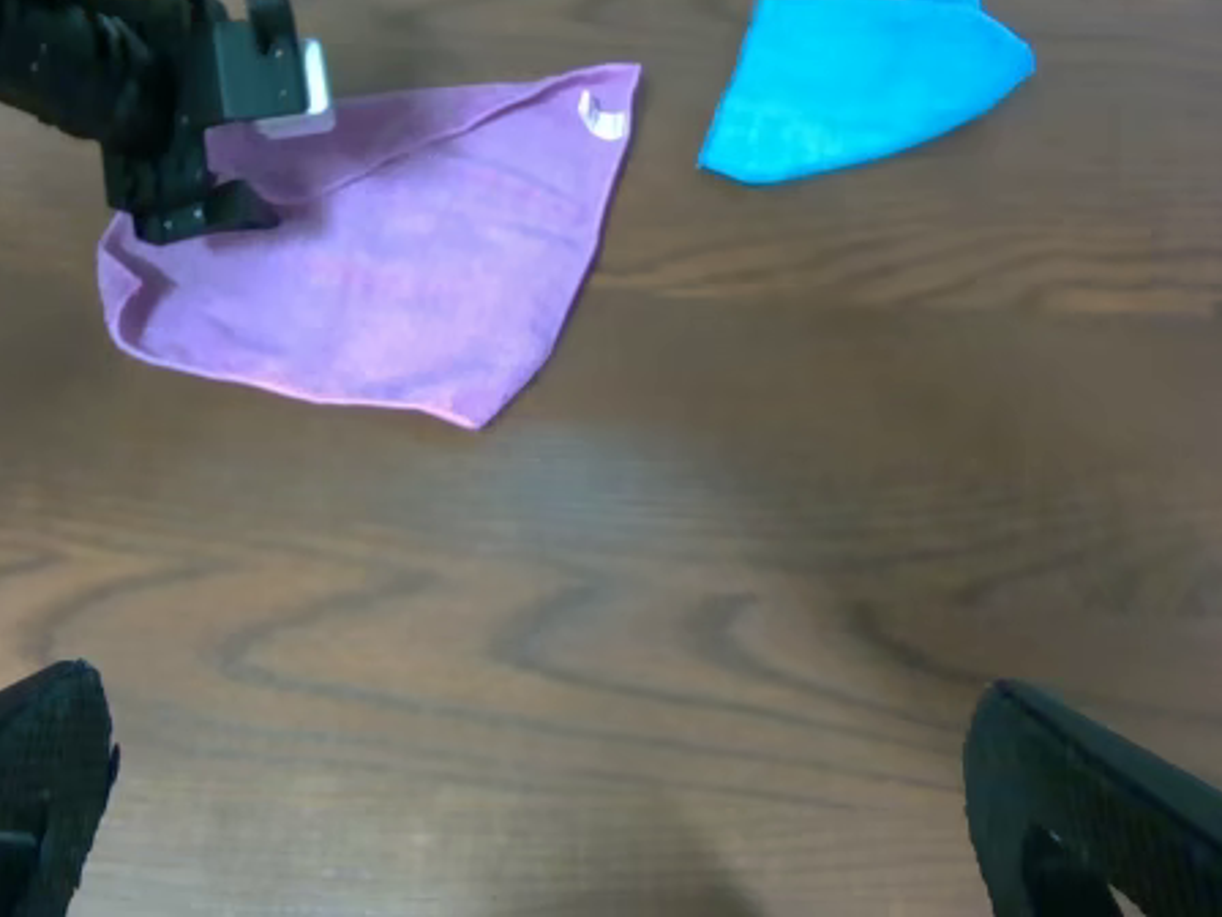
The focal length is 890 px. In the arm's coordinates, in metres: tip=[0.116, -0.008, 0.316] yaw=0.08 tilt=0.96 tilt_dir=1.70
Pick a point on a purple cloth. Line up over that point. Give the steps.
Purple cloth: at (385, 304)
Where the gripper would land: (578, 889)
Error right in the image ≈ -0.108 m
Error up in the image ≈ 0.304 m
Image right, in the arm's axes = (cos(yaw), sin(yaw)) = (cos(0.08), sin(0.08)) = (0.997, 0.080)
Image up, in the arm's axes = (-sin(yaw), cos(yaw)) = (-0.080, 0.997)
Move = error right × image right + error up × image up = -0.108 × (0.997, 0.080) + 0.304 × (-0.080, 0.997) = (-0.132, 0.294) m
New position = tip + move = (0.116, -0.008) + (-0.132, 0.294) = (-0.016, 0.286) m
Distance to move = √((-0.132)² + 0.294²) = 0.322 m
Lined up before moving (within 0.02 m)? 0.322 ≥ 0.02, so no
